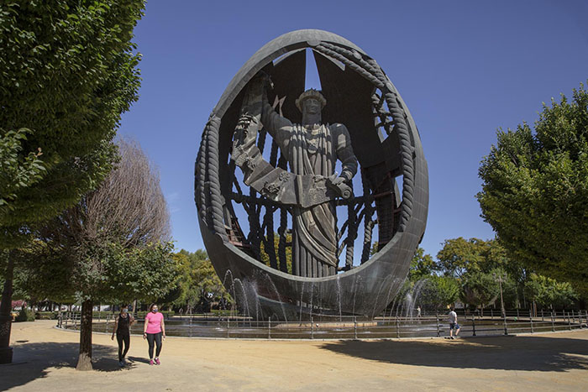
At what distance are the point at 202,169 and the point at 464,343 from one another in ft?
41.0

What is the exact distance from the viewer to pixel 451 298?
41.7 m

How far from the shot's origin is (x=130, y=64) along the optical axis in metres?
7.02

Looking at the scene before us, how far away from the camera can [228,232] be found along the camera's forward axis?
2048cm

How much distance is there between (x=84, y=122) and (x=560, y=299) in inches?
1525

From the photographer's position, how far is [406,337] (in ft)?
47.8

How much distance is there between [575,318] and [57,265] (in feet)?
84.8

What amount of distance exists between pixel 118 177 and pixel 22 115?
434cm

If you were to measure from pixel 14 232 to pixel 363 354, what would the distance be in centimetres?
824

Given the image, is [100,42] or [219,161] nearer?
[100,42]

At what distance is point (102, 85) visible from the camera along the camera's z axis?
6.23 m

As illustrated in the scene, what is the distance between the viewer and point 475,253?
47625mm

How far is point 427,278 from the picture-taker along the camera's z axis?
41.8 meters

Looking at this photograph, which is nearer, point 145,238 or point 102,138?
point 102,138

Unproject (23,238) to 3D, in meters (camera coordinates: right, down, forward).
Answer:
(-4.10, 0.65, 6.34)

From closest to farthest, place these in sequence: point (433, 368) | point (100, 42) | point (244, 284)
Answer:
point (100, 42) < point (433, 368) < point (244, 284)

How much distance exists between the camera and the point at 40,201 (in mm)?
5809

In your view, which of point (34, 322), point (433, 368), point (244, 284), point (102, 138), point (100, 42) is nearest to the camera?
point (100, 42)

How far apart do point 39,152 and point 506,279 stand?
143 feet

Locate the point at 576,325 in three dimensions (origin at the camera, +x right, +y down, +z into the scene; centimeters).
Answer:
(1367, 625, 2017)

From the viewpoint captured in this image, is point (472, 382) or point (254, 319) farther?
point (254, 319)

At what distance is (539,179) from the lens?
8750mm

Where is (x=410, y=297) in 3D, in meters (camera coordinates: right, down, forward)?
(10.00, 8.73, 35.84)
